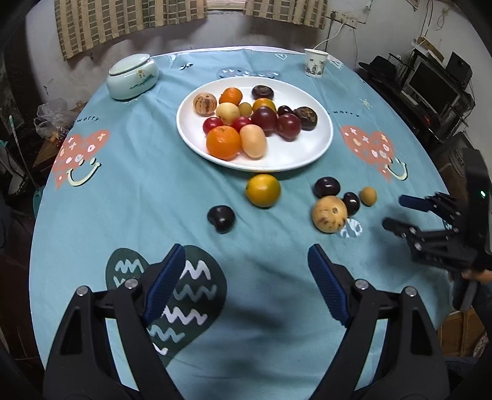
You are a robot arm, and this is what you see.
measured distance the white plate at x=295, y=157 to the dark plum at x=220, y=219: 0.145 m
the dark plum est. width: 0.027 m
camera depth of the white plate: 0.267 m
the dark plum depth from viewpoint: 0.198 m
